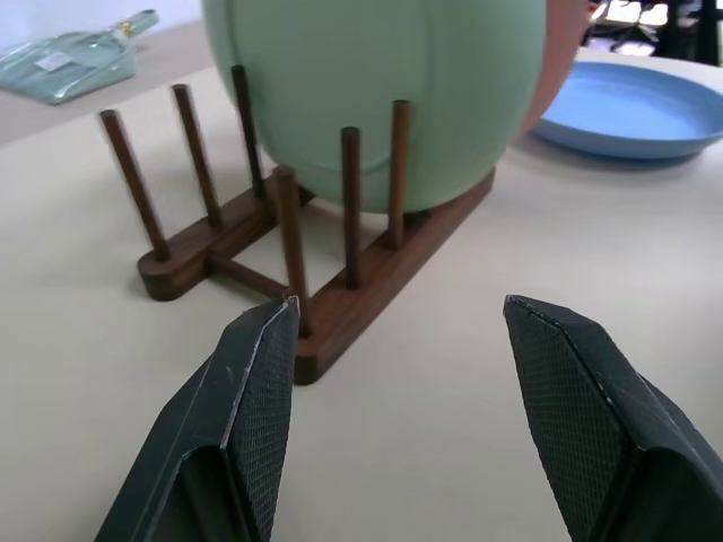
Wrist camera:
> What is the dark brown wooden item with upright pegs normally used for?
Holding plates upright
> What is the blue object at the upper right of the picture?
It is a blue plate.
> Point (407, 62) nearer to the lens than point (644, 176)? Yes or no?
Yes.
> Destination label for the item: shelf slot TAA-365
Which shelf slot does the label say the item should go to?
Shelf slot TAA-365
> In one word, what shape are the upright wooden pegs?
Cylindrical
